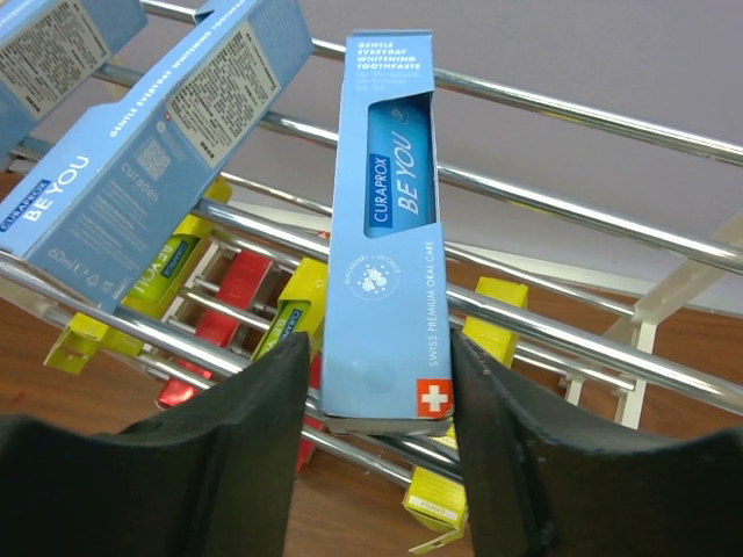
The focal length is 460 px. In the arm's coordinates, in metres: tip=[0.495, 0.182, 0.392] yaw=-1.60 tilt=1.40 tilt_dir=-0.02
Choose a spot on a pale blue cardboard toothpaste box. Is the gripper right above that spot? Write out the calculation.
Pale blue cardboard toothpaste box: at (55, 41)
Where the gripper would land: (376, 340)
Gap right in the image ≈ -0.152 m
Gap up in the image ≈ 0.149 m
Image right, in the arm's axes = (cos(yaw), sin(yaw)) = (cos(-1.60), sin(-1.60)) = (-0.029, -1.000)
Image up, in the arm's axes = (-sin(yaw), cos(yaw)) = (1.000, -0.029)
Move = gap right × image right + gap up × image up = -0.152 × (-0.029, -1.000) + 0.149 × (1.000, -0.029) = (0.153, 0.148) m
Goal = tip + move = (0.495, 0.182) + (0.153, 0.148) = (0.648, 0.330) m
Distance to move = √(0.153² + 0.148²) = 0.213 m
Lined up (within 0.02 m)? 0.213 ≥ 0.02, so no
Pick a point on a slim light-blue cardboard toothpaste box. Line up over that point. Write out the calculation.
Slim light-blue cardboard toothpaste box: at (91, 215)
Where the gripper would land: (376, 340)
Gap right in the image ≈ -0.095 m
Gap up in the image ≈ 0.037 m
Image right, in the arm's axes = (cos(yaw), sin(yaw)) = (cos(-1.60), sin(-1.60)) = (-0.029, -1.000)
Image up, in the arm's axes = (-sin(yaw), cos(yaw)) = (1.000, -0.029)
Move = gap right × image right + gap up × image up = -0.095 × (-0.029, -1.000) + 0.037 × (1.000, -0.029) = (0.040, 0.094) m
Goal = tip + move = (0.495, 0.182) + (0.040, 0.094) = (0.535, 0.276) m
Distance to move = √(0.040² + 0.094²) = 0.102 m
Lined up to begin with (within 0.02 m)? 0.102 ≥ 0.02, so no
